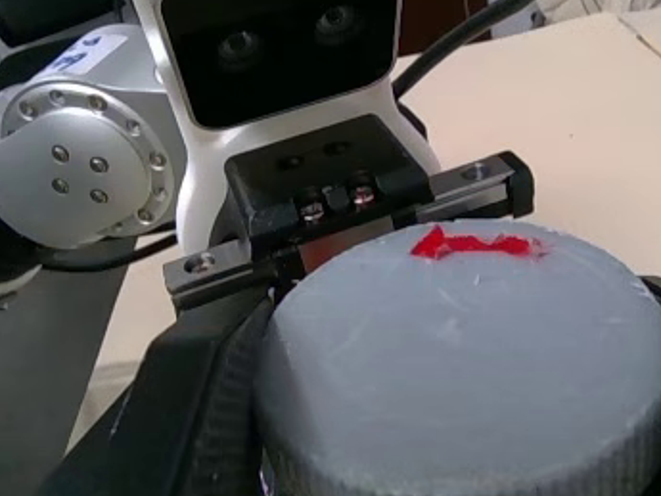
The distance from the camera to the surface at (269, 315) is 95 millimetres.
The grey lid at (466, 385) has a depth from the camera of 78 millimetres.
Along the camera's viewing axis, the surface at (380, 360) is 83 millimetres out.
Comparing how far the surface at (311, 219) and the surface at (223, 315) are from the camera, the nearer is the surface at (223, 315).
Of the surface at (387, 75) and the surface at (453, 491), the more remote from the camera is the surface at (387, 75).
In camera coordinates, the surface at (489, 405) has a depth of 76 millimetres.
